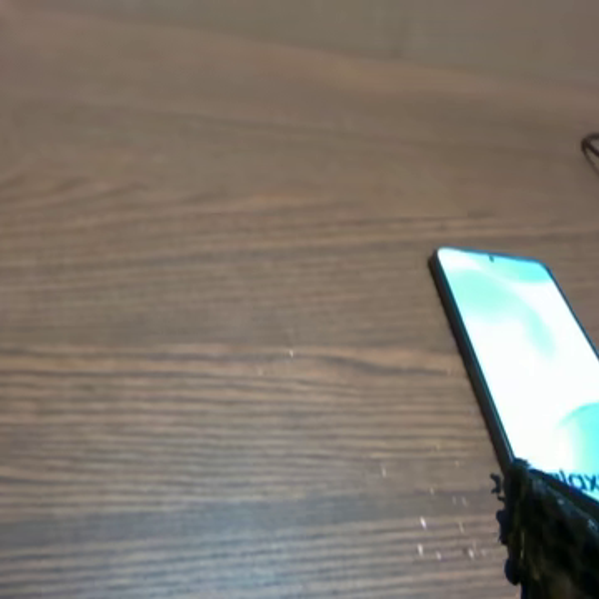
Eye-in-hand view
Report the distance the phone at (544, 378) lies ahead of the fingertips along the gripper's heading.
around 14.8 cm
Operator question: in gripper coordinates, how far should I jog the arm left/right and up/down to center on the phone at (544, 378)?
14.4 cm right and 7.7 cm down
